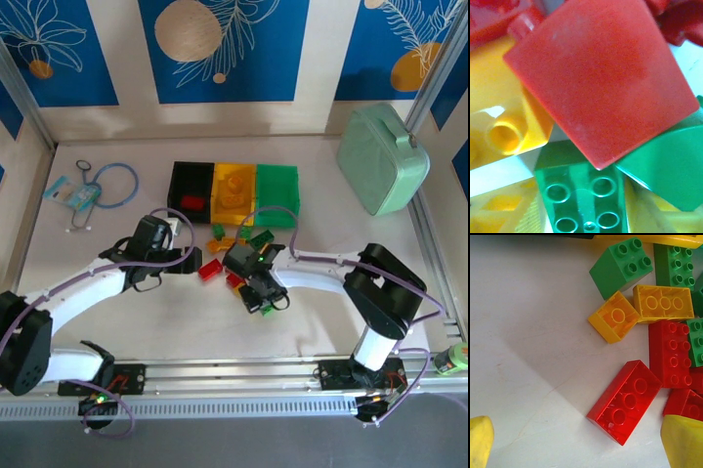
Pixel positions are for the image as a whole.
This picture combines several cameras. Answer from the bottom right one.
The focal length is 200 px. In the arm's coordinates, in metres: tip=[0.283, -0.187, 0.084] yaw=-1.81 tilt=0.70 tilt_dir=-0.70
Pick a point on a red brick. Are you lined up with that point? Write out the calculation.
Red brick: pixel (625, 400)
Where the gripper would land if lowered vertically: (547, 410)
Error right in the picture ≈ 0.060 m
Error up in the picture ≈ 0.006 m
Picture right, in the arm's axes = (cos(yaw), sin(yaw)) = (cos(-1.81), sin(-1.81)) = (-0.237, -0.972)
Picture up, in the arm's axes = (-sin(yaw), cos(yaw)) = (0.972, -0.237)
Move = error right × picture right + error up × picture up = 0.060 × (-0.237, -0.972) + 0.006 × (0.972, -0.237) = (-0.008, -0.060) m
Goal = tip + move = (0.283, -0.187) + (-0.008, -0.060) = (0.275, -0.247) m
Length of the move = √((-0.008)² + (-0.060)²) = 0.061 m
Lined up (within 0.02 m)? 0.061 ≥ 0.02, so no
